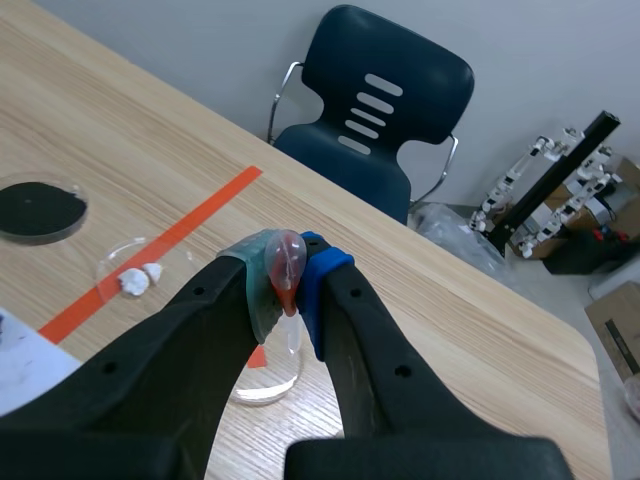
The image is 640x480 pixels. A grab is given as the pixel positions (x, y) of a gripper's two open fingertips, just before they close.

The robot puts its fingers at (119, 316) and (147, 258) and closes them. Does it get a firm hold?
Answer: No

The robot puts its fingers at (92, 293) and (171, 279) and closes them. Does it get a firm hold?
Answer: No

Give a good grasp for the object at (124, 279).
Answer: [[122, 257], [146, 315]]

